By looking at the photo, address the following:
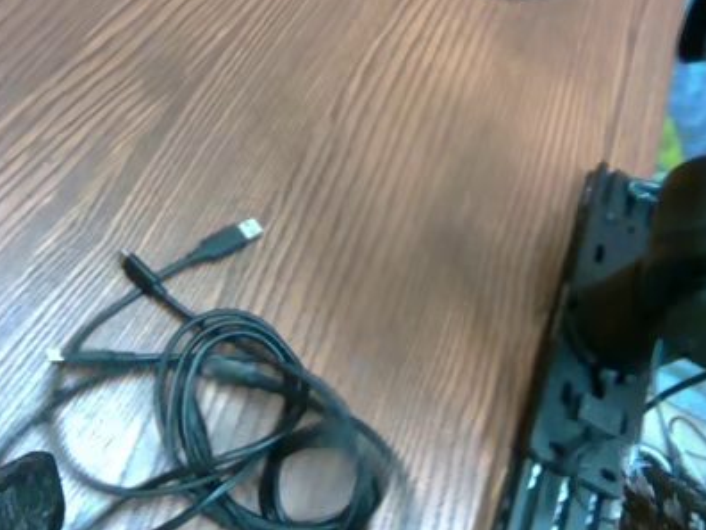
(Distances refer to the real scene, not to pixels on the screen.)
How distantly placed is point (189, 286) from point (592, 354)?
244 millimetres

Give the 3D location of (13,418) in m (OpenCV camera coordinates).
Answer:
(-0.168, 0.076, 0.282)

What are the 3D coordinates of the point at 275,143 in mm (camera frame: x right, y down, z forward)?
(-53, -82, 398)

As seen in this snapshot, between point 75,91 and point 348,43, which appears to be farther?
point 348,43

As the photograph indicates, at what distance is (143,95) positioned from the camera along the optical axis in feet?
1.262

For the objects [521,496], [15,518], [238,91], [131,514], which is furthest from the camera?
[238,91]

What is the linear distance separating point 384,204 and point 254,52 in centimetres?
14.9

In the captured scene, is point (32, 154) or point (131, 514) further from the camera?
point (32, 154)

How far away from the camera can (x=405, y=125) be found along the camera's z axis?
0.440 metres

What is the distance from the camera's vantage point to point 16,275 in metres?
0.312

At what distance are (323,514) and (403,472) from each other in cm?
5.2

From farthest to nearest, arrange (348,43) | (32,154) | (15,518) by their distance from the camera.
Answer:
(348,43)
(32,154)
(15,518)

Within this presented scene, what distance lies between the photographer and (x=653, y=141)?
518mm

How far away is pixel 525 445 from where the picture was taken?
13.17 inches

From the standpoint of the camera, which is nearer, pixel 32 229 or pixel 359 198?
pixel 32 229

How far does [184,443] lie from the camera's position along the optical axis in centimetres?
29.6

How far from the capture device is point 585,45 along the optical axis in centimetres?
54.8

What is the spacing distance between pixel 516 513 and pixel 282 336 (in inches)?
6.47

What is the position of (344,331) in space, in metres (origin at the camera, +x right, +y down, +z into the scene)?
(-0.005, 0.040, 0.354)

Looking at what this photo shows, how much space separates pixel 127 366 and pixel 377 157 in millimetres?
220

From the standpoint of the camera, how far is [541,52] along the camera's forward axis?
1.721 feet

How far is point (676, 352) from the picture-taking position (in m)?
0.283

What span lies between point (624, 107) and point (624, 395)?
29.1 cm
